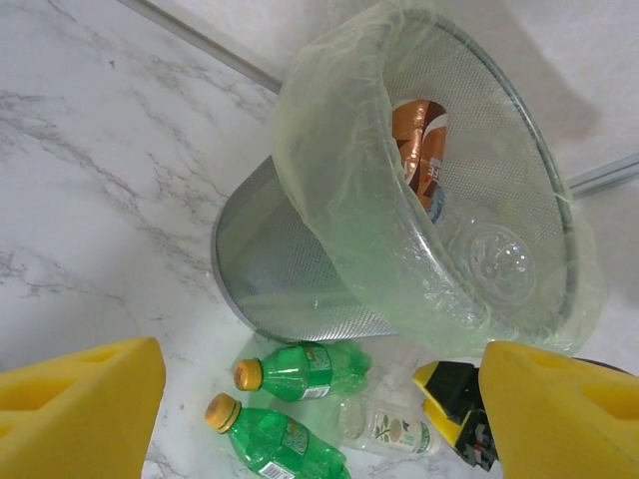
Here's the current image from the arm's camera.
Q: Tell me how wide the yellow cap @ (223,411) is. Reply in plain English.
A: 2.6 cm or so.
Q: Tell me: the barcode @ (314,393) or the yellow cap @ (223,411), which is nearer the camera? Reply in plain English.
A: The yellow cap, by the look of it.
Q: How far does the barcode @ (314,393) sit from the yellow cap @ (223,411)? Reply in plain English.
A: roughly 9.8 cm
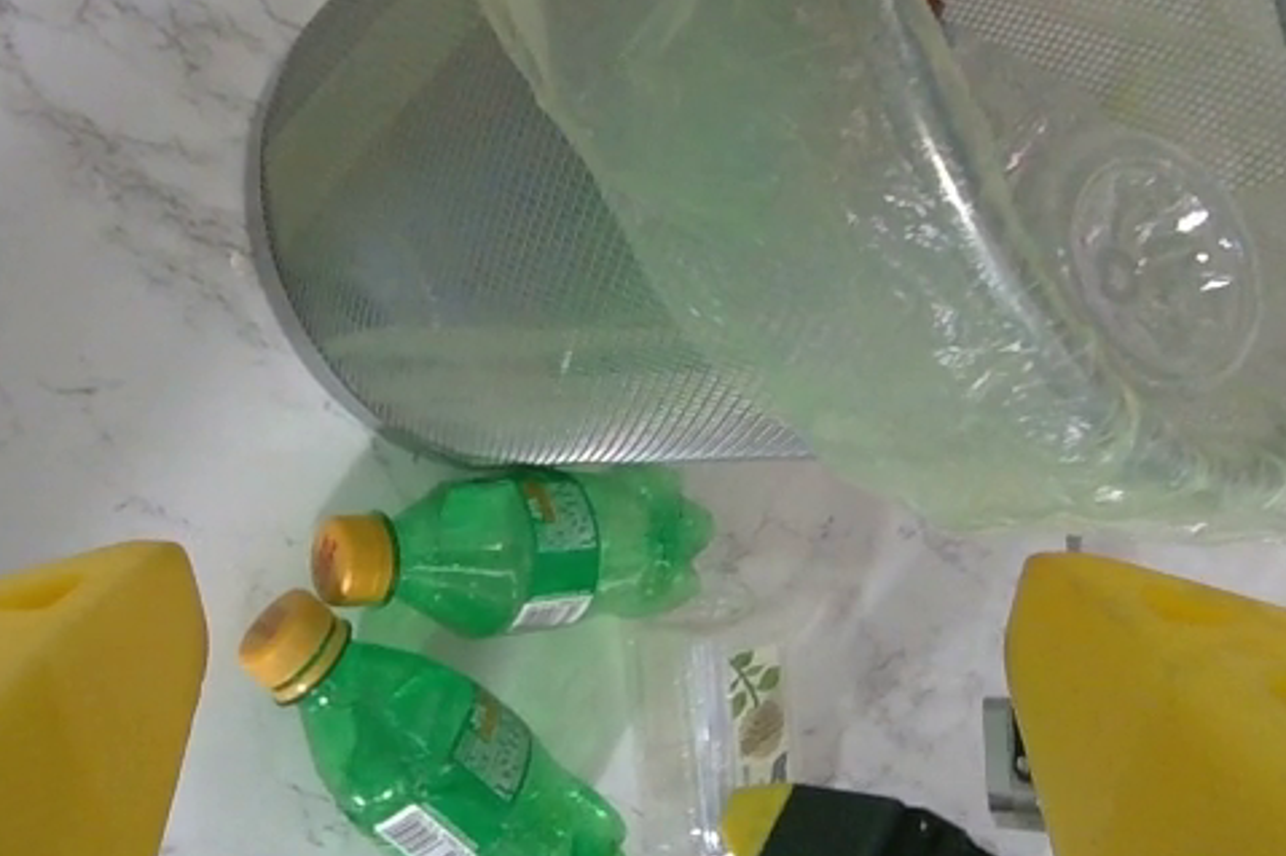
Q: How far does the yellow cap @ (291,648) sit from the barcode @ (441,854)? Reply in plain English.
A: roughly 8.3 cm
